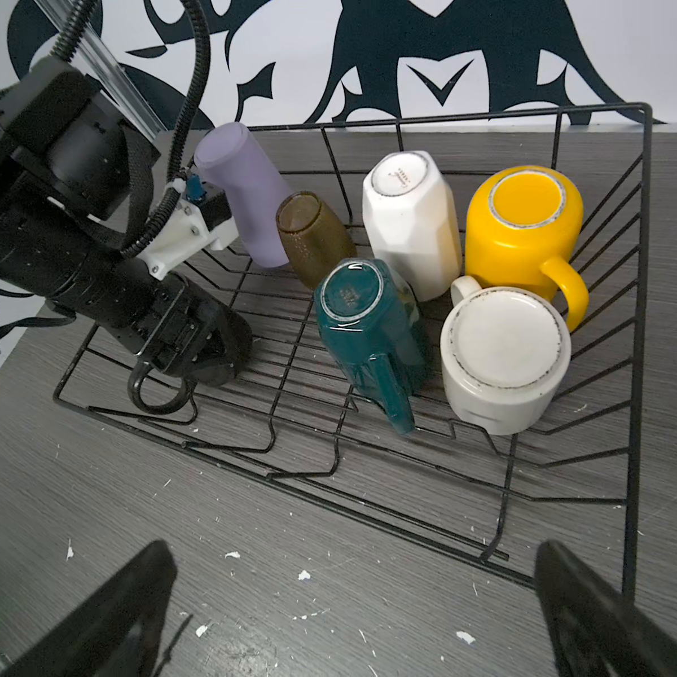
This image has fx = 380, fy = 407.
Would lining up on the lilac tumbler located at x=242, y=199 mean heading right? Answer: no
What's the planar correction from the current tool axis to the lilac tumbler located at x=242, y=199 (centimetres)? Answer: left: 11.1 centimetres, up: 3.5 centimetres
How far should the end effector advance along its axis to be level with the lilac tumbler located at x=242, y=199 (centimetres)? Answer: approx. 34.7 centimetres
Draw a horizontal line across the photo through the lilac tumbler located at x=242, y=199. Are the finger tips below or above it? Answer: below
